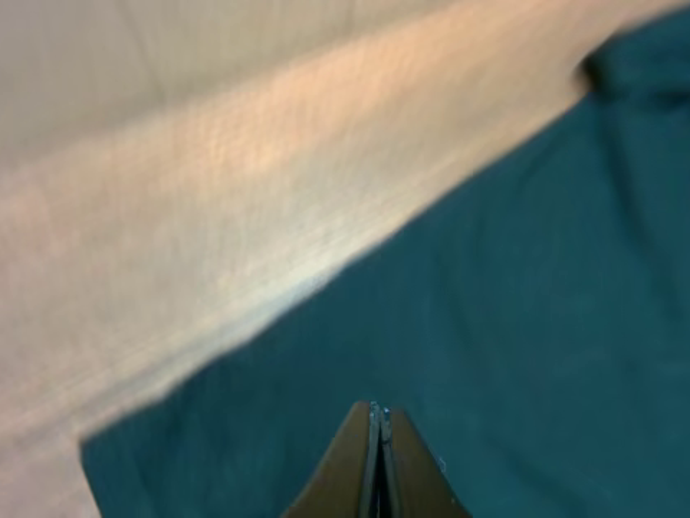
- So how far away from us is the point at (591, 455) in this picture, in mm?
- That's 211mm.
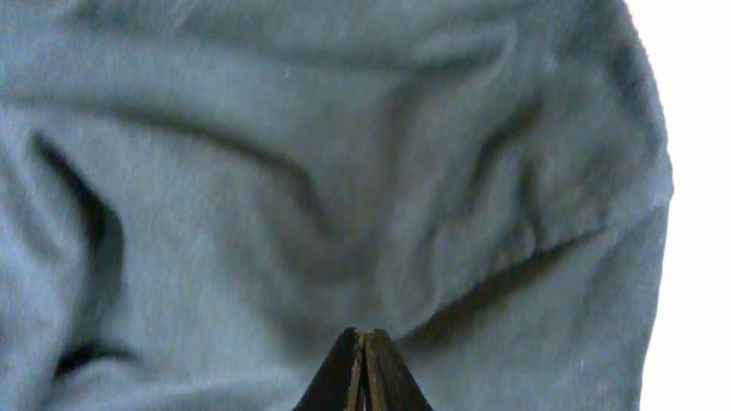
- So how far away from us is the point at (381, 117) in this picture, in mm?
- That's 126mm.
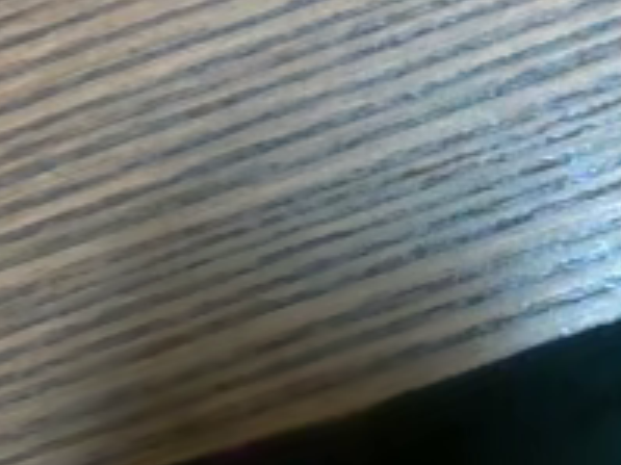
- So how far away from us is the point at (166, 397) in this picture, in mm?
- That's 105mm.
